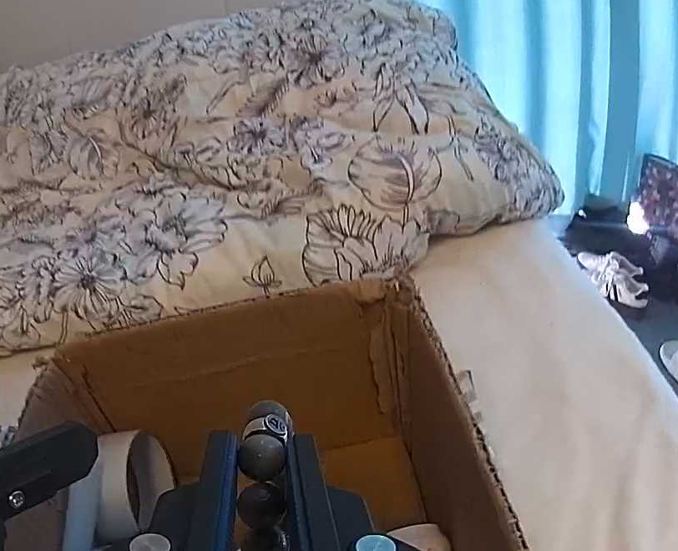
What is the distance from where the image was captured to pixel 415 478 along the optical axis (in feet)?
1.080

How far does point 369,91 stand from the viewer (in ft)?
1.956

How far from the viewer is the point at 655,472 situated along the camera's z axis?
0.303 meters

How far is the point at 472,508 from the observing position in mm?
202

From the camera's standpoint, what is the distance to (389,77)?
60.7cm

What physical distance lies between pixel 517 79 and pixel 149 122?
3.318ft

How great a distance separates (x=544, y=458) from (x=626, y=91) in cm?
140.6

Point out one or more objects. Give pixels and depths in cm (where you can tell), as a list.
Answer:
- dark bead bracelet (265, 506)
- long white tube (127, 472): 26.9 cm
- open cardboard box (227, 339): 28.6 cm

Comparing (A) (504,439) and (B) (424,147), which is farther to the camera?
(B) (424,147)

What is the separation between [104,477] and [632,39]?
5.285 feet

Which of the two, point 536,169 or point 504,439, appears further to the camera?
point 536,169

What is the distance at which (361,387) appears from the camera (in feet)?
1.068

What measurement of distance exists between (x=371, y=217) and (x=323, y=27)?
348 millimetres

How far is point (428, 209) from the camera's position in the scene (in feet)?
1.583

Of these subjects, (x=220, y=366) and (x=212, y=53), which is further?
(x=212, y=53)

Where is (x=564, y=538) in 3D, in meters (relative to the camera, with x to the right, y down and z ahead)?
(0.152, 0.164, 0.280)

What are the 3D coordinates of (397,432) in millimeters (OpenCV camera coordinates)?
(43, 110, 354)

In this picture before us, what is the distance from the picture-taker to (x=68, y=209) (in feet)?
2.011
